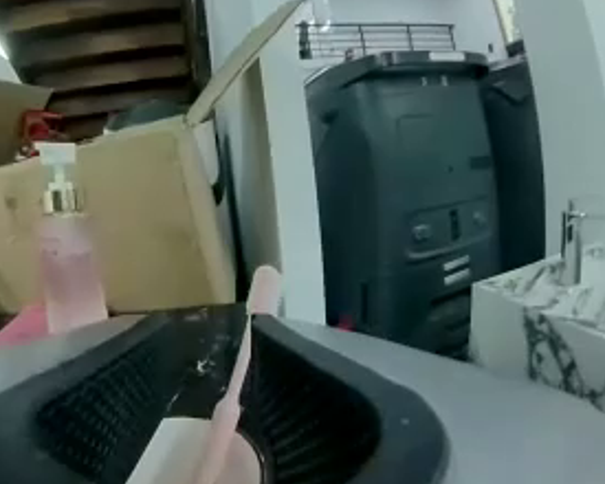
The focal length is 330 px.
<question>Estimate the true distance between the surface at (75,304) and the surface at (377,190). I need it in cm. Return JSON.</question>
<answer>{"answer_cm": 78.2}</answer>
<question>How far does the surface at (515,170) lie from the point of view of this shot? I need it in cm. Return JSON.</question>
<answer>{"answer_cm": 113.2}</answer>
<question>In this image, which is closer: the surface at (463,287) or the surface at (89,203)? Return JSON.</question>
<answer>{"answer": "surface at (89,203)"}</answer>
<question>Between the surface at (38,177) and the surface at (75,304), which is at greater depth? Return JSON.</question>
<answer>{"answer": "surface at (38,177)"}</answer>
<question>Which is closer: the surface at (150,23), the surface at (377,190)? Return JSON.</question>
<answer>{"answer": "surface at (377,190)"}</answer>
